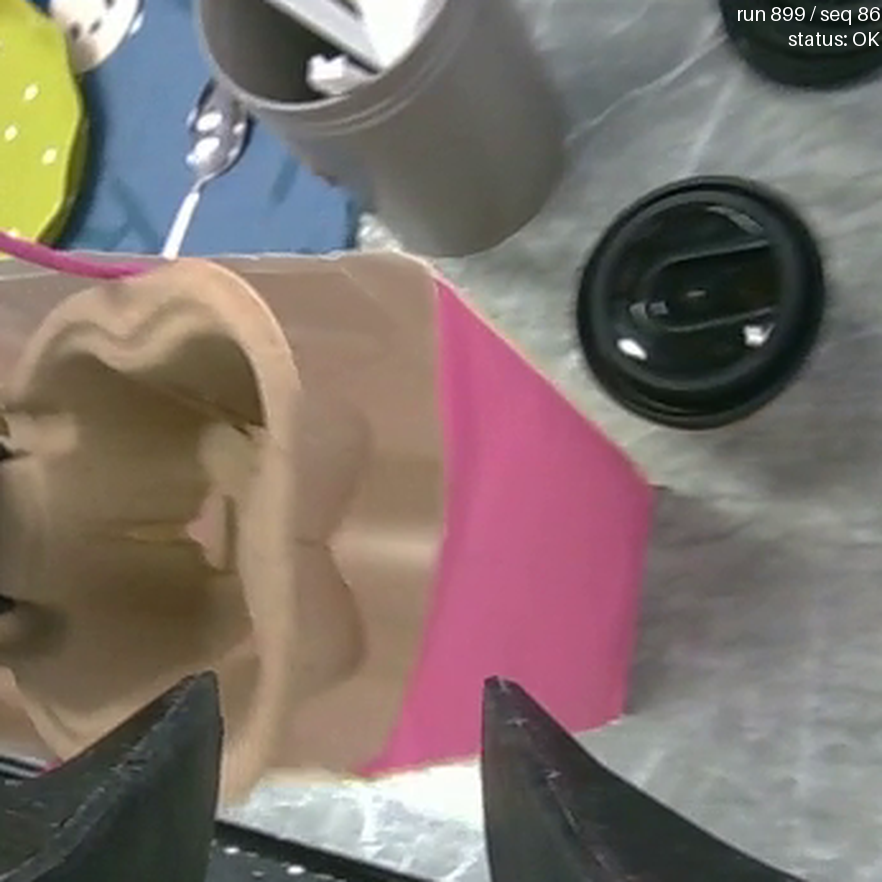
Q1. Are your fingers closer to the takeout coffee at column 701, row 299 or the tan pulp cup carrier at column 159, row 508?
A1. the tan pulp cup carrier

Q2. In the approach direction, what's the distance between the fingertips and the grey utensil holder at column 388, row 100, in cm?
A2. about 27.5 centimeters

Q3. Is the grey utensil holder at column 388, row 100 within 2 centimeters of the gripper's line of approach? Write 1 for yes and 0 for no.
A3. 0

